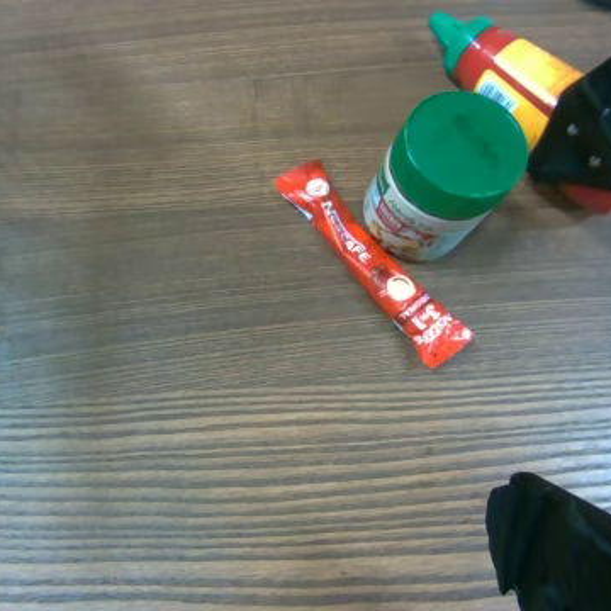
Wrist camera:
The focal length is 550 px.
**Question:** I need to center on the bottle at x=498, y=65. Shift left or right?
(1) right (2) left
**Answer:** 1

**Question:** I need to center on the green cap at x=460, y=153. Shift left or right?
(1) right (2) left
**Answer:** 1

**Question:** Forward gap along the gripper's axis between gripper tips and the green cap at x=460, y=153?
(1) 217 mm (2) 106 mm
**Answer:** 1

**Question:** How far does the arm still need to advance before the fingertips are even with the bottle at x=498, y=65?
(1) 321 mm (2) 571 mm
**Answer:** 1

**Question:** In the tool frame, what's the up-or-down component of the offset to the green cap at x=460, y=153 from the tool axis?
**Answer:** 19 mm up

